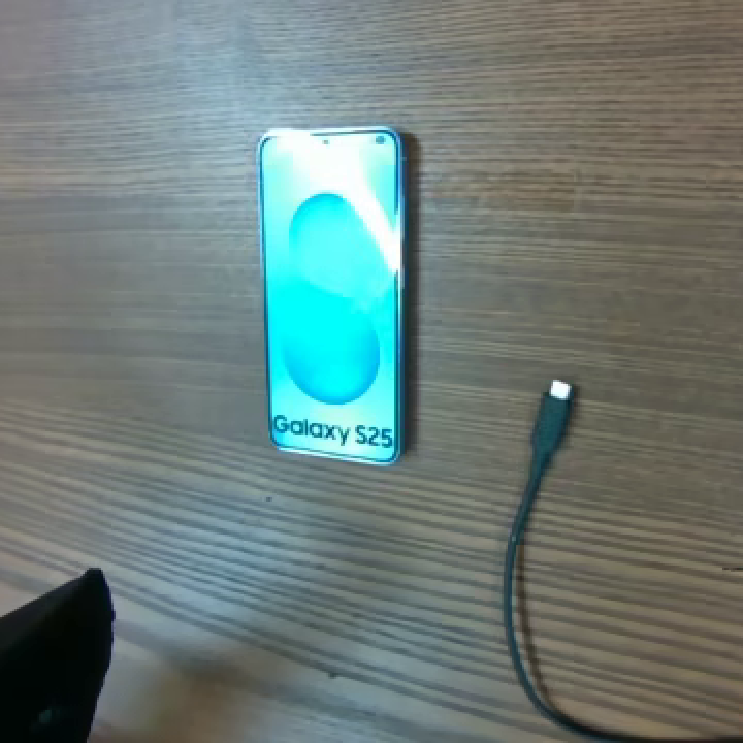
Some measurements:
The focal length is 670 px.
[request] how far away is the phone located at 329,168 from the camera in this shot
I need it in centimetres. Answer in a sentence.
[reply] The z-distance from the camera to the phone located at 329,168 is 29.0 centimetres.
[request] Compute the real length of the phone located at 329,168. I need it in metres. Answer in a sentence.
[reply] The estimate for the length of the phone located at 329,168 is 0.146 metres.
